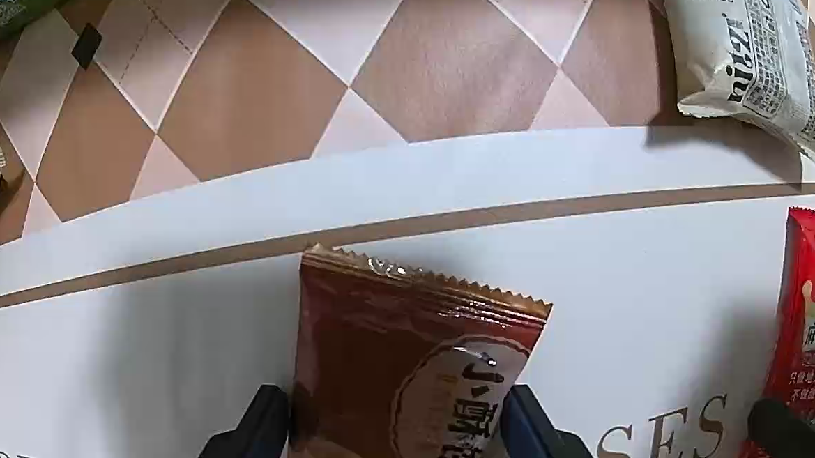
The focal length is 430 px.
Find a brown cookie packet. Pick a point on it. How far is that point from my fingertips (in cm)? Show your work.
Where the fingertips would meet: pixel (388, 391), depth ≈ 13.1 cm
Brown cookie packet: pixel (387, 399), depth ≈ 11.0 cm
Forward = object depth - fingertip depth = 11.0 - 13.1 = -2.1 cm
Right of the fingertips ≈ 0.0 cm
Down from the fingertips ≈ -0.3 cm
Straight-line distance = √(forward² + right² + down²) = √((-2.1)² + 0.0² + (-0.3)²) = 2.1 cm
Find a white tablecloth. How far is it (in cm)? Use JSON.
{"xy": [109, 364], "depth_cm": 12.7}
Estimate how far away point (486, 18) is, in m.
0.11
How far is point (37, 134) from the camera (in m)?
0.11
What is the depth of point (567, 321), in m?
0.12
